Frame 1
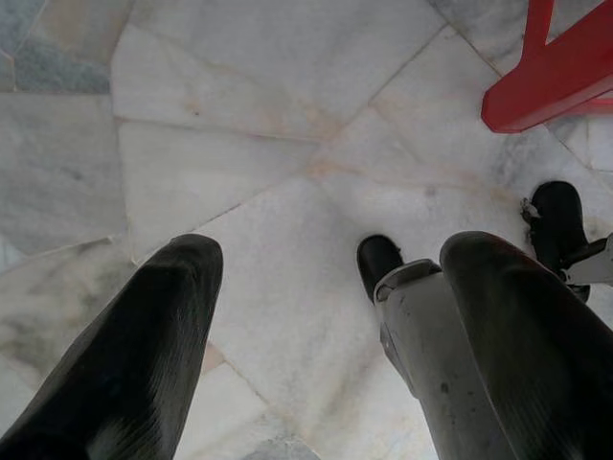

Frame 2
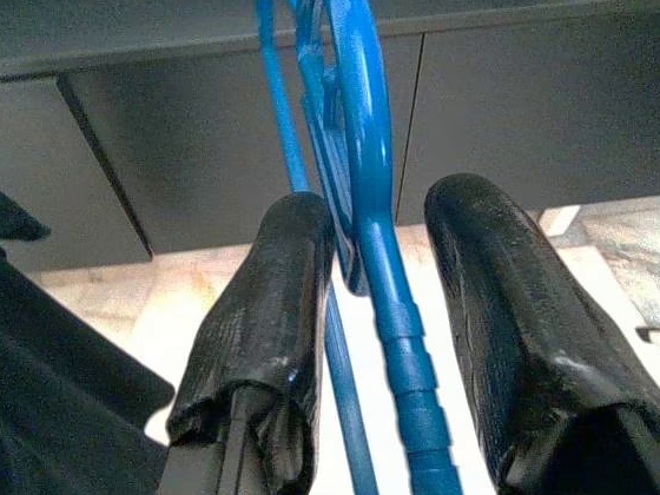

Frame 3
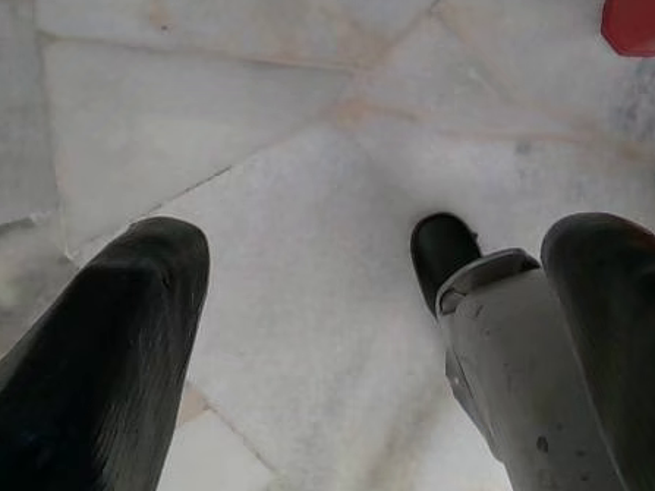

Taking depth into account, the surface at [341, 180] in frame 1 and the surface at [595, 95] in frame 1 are 34cm apart.
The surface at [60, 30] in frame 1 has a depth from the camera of 65cm.
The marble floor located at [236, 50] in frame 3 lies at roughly 62cm from the camera.
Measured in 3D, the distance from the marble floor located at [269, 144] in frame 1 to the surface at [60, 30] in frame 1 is 40cm.
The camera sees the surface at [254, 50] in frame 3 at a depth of 62cm.
